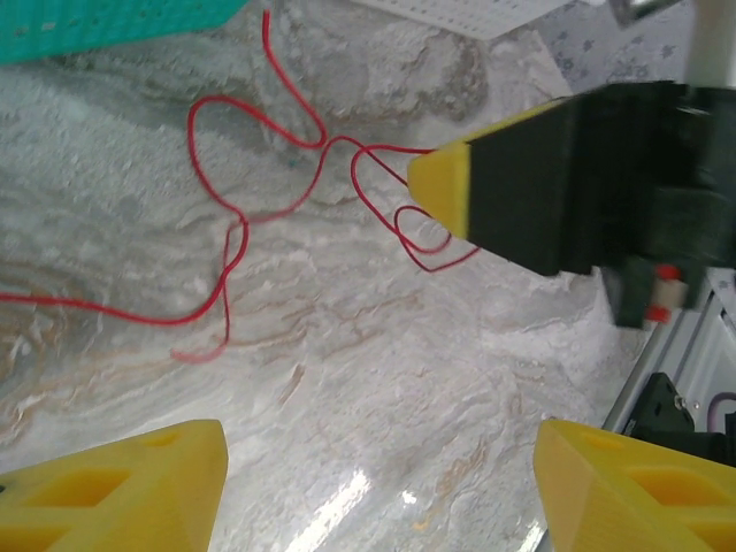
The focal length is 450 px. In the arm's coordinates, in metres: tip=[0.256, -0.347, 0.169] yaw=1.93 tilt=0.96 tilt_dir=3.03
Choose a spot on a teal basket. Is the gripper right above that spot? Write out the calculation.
Teal basket: at (37, 28)
Spot straight below the gripper: (207, 448)
Error right in the picture ≈ -0.102 m
Error up in the picture ≈ 0.164 m
Picture right, in the arm's axes = (cos(yaw), sin(yaw)) = (cos(1.93), sin(1.93)) = (-0.352, 0.936)
Picture up, in the arm's axes = (-sin(yaw), cos(yaw)) = (-0.936, -0.352)
Move = error right · picture right + error up · picture up = -0.102 · (-0.352, 0.936) + 0.164 · (-0.936, -0.352) = (-0.118, -0.153) m
Target = tip + move = (0.256, -0.347) + (-0.118, -0.153) = (0.138, -0.500) m
Length of the move = √((-0.118)² + (-0.153)²) = 0.193 m
Lined up (within 0.02 m)? 0.193 ≥ 0.02, so no
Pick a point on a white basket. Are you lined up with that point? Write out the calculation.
White basket: at (484, 20)
Spot straight below the gripper: (207, 448)
Error right in the picture ≈ 0.176 m
Error up in the picture ≈ 0.347 m
Picture right, in the arm's axes = (cos(yaw), sin(yaw)) = (cos(1.93), sin(1.93)) = (-0.352, 0.936)
Picture up, in the arm's axes = (-sin(yaw), cos(yaw)) = (-0.936, -0.352)
Move = error right · picture right + error up · picture up = 0.176 · (-0.352, 0.936) + 0.347 · (-0.936, -0.352) = (-0.387, 0.043) m
Target = tip + move = (0.256, -0.347) + (-0.387, 0.043) = (-0.131, -0.304) m
Length of the move = √((-0.387)² + 0.043²) = 0.389 m
Lined up (within 0.02 m)? 0.389 ≥ 0.02, so no
